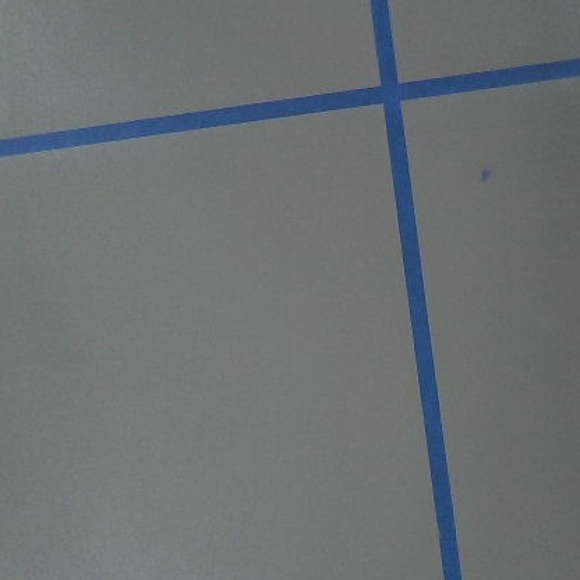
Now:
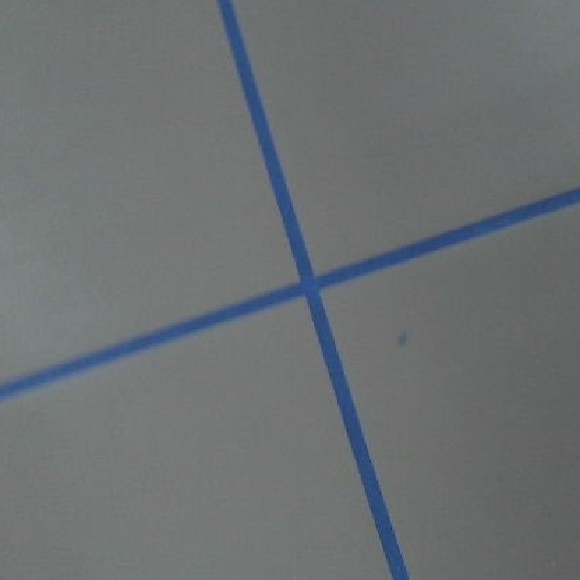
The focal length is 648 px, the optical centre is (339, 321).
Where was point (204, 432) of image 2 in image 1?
[244, 238]
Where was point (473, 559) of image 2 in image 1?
[515, 421]
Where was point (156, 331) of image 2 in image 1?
[206, 113]
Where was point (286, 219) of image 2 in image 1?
[376, 7]
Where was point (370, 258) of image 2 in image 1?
[466, 72]
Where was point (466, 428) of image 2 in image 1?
[536, 283]
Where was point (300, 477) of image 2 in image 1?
[344, 305]
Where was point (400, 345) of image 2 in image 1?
[482, 178]
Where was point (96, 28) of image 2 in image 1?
out of view
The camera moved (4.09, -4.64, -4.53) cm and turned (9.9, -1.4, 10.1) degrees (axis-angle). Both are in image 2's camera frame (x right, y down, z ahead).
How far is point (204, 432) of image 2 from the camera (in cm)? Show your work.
In image 1: (244, 238)
Lens distortion: small
With the camera's turn undone = (244, 238) rotated by (-9.9, 1.4, -10.1) degrees = (257, 366)
Shift in y = 366 − 432 = -66 px
Pixels from centre = 366 − 321 = 45 px
Depth = (focal length × move down − pixels from centre × move ahead) / shift = (648 × (-4.64) − 45 × (-4.53)) / (-66) = (-3006.72 − (-203.85)) / (-66) = -2802.87 / (-66) = 42.5 cm
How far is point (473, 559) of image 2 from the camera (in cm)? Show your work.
In image 1: (515, 421)
Lens distortion: small
With the camera's turn undone = (515, 421) rotated by (-9.9, 1.4, -10.1) degrees = (565, 504)
Shift in x = 565 − 473 = 92 px
Pixels from centre = 565 − 339 = 226 px
Depth = (focal length × move right − pixels from centre × move ahead) / shift = (648 × 4.09 − 226 × (-4.53)) / 92 = (2650.32 − (-1023.78)) / 92 = 3674.1 / 92 = 39.9 cm
